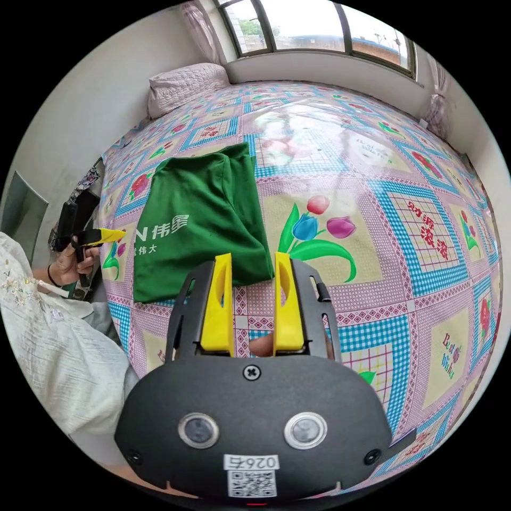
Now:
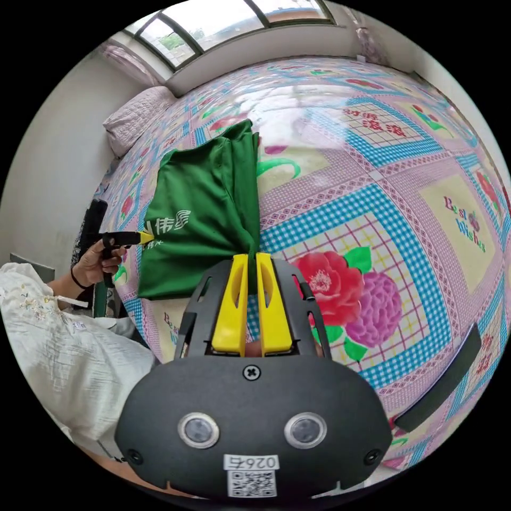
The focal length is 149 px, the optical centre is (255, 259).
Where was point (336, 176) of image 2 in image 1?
[383, 298]
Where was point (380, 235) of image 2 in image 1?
[389, 363]
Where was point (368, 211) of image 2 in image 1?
[391, 341]
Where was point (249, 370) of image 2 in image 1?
on the gripper
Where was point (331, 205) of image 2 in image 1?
[368, 328]
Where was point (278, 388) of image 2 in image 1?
on the gripper
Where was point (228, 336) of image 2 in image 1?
moved
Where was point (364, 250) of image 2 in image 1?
[372, 374]
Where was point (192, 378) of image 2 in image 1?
on the gripper
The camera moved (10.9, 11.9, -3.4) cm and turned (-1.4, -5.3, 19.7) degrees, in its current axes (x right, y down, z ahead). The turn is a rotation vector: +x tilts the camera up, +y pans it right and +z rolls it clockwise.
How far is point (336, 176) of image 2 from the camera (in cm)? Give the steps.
Match in image 1: (383, 298)
Lens distortion: too large to triangulate
Estimated depth ≈ 20.7 cm
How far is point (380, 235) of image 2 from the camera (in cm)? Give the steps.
Match in image 1: (389, 363)
Lens distortion: too large to triangulate
Estimated depth ≈ 16.5 cm
